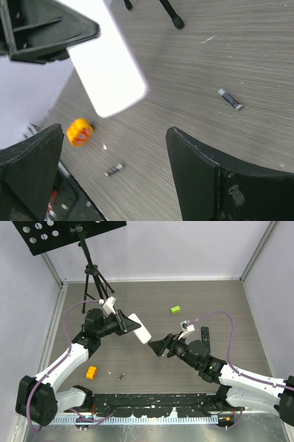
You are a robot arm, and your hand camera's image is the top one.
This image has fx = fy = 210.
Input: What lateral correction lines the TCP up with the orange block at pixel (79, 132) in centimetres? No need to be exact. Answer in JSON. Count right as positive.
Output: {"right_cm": -9}
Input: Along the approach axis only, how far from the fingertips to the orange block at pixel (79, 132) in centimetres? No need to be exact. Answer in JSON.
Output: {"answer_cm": 17}
